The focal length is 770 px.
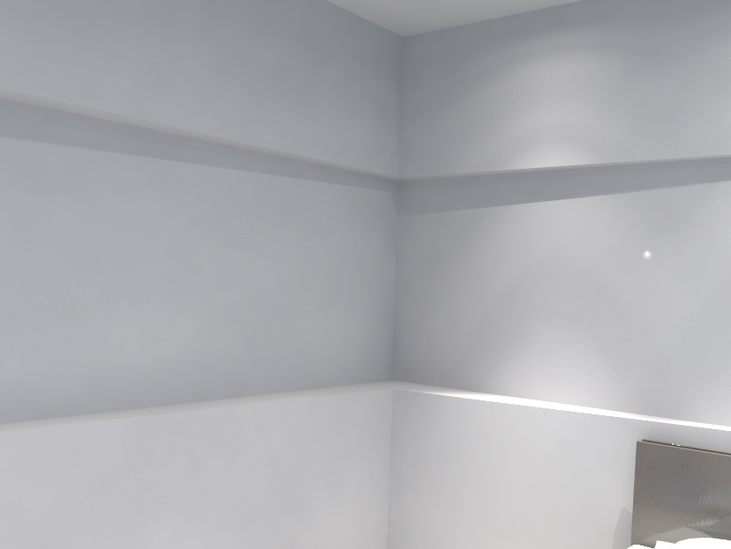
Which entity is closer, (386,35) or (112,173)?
(112,173)

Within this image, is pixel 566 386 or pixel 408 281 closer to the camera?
pixel 566 386

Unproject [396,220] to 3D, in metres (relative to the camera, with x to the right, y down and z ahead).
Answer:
(0.17, -0.30, 4.28)

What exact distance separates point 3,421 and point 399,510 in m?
1.99

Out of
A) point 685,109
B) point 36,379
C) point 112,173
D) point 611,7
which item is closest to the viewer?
point 36,379

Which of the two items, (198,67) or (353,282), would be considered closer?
(198,67)

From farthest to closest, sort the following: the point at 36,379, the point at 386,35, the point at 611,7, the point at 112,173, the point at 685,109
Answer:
the point at 386,35
the point at 611,7
the point at 685,109
the point at 112,173
the point at 36,379

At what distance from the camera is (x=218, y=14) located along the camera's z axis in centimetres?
315

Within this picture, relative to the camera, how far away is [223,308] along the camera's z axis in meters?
3.35

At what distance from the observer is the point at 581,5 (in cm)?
354

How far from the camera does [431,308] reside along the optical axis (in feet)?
13.5

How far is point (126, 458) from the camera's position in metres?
2.83

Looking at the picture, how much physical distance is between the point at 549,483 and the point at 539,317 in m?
0.77

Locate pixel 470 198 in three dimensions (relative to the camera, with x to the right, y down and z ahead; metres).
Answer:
(0.54, -0.39, 3.98)

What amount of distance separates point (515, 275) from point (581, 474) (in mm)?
985

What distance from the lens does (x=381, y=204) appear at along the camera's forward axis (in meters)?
4.17

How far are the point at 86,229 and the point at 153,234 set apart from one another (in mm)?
288

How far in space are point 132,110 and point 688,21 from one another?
2.29 m

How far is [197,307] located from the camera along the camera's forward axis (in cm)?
324

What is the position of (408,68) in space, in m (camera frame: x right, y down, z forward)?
(0.23, -1.09, 4.13)

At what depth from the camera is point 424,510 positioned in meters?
3.79

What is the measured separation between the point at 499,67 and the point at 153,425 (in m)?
2.32

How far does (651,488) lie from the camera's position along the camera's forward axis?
3.11 metres
